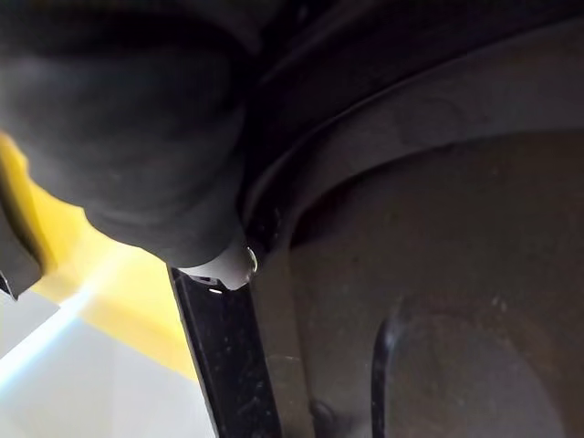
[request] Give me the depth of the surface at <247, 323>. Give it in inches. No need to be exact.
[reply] 6
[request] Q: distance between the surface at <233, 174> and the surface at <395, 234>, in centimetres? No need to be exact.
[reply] 6
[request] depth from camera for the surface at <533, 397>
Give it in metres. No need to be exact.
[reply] 0.11
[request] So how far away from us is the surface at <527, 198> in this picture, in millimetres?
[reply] 82
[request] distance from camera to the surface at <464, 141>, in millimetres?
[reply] 83
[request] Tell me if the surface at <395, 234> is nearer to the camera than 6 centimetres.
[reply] nope
